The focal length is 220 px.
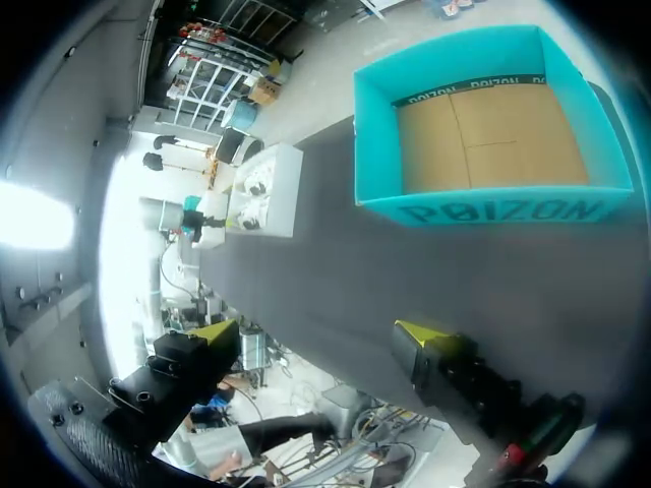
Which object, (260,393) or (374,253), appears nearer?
(374,253)

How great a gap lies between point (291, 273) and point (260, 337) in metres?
1.719

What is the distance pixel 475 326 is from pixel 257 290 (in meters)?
0.741

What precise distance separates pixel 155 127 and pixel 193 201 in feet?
11.583

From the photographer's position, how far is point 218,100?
10.278 ft

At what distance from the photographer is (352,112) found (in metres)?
1.583

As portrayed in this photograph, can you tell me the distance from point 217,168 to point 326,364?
488.1cm

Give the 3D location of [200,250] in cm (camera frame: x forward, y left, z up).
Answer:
(173.6, 106.6, -4.9)

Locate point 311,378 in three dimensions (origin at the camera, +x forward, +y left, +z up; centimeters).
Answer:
(163.5, 6.3, -117.7)

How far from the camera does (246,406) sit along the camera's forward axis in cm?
267.0

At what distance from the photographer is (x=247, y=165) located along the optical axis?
79.6 cm

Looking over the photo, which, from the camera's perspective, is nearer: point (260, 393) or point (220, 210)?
point (220, 210)

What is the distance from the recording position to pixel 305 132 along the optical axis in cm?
204.9

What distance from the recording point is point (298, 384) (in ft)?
5.762

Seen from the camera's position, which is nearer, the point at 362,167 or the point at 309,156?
the point at 362,167

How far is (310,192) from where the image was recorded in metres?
0.621

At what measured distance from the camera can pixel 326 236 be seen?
1.826 feet
